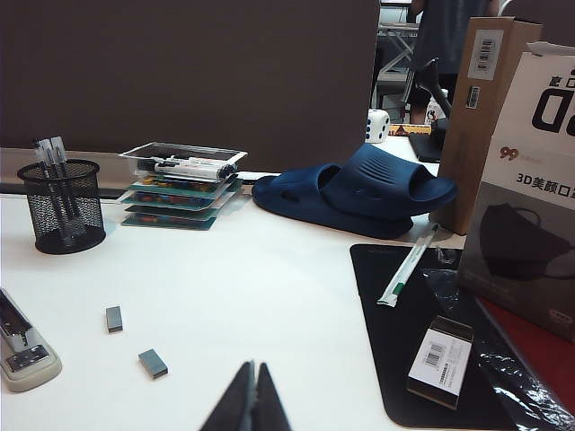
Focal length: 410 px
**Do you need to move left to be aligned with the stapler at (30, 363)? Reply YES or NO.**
YES

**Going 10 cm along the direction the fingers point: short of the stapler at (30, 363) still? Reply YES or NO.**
YES

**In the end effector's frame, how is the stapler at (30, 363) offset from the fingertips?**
left by 20.3 cm, down by 19.1 cm, forward by 15.0 cm

